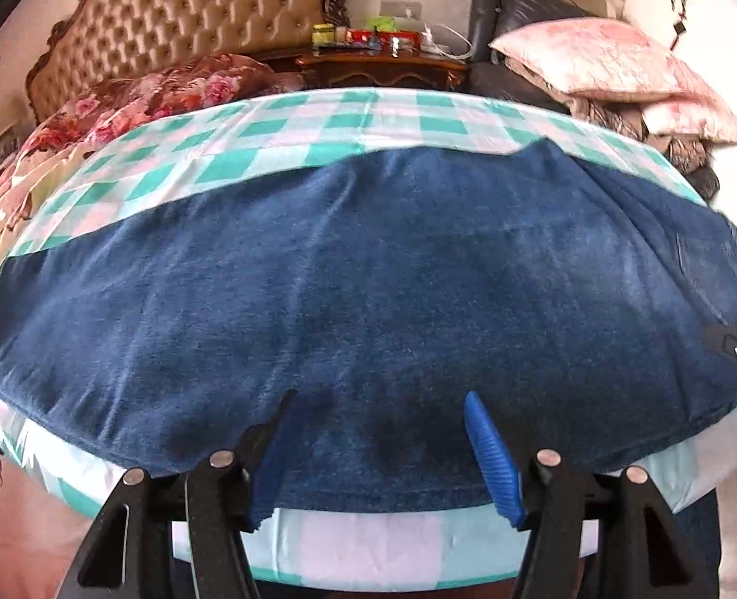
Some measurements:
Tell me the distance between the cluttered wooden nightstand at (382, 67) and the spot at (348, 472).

112.8 cm.

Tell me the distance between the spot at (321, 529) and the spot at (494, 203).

22.5 cm.

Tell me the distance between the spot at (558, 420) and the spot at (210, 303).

18.8 cm.

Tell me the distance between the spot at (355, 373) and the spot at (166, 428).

9.5 cm.

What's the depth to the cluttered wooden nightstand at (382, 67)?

86.6 cm.

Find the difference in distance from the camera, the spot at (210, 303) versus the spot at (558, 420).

4.7 cm.

